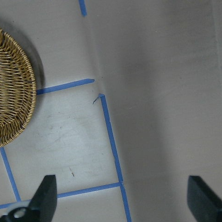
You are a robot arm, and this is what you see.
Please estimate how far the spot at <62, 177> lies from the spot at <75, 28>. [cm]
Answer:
30.7 cm
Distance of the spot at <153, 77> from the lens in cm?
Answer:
42.5 cm
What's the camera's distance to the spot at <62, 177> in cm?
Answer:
45.8 cm
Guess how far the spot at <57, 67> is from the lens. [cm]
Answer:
41.2 cm
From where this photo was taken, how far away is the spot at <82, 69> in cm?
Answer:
41.5 cm
